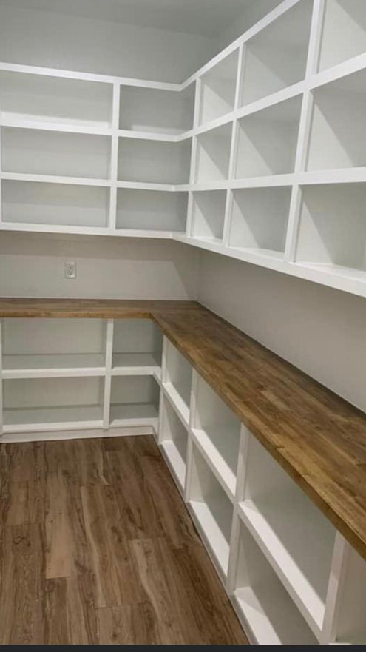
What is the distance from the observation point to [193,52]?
3.01 metres

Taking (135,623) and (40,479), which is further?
(40,479)

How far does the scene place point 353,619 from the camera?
1232 millimetres

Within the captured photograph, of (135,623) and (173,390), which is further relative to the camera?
(173,390)

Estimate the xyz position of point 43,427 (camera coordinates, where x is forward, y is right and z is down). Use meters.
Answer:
(3.05, -0.87, 0.63)

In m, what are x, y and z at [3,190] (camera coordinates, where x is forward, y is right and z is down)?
(2.88, -1.08, -0.81)

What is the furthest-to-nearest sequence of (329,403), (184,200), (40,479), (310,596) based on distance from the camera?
(184,200) → (40,479) → (329,403) → (310,596)

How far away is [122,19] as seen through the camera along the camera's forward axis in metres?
2.79

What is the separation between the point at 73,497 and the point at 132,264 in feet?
4.92

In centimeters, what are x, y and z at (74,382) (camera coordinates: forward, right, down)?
(327, -73, 38)

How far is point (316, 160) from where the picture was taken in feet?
5.07

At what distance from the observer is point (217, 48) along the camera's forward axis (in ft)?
9.85

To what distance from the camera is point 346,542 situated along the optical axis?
115 cm

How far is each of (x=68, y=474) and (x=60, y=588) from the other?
2.77 ft

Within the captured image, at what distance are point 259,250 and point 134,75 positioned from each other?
161 cm

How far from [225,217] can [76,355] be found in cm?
155

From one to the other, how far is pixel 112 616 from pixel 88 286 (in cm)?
195

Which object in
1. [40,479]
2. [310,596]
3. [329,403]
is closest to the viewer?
[310,596]

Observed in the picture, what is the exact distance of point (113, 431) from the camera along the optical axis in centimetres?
319

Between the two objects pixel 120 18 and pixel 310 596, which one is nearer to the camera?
pixel 310 596

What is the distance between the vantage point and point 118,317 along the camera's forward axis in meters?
2.87

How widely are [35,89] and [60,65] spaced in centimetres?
21

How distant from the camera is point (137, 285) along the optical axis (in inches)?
129
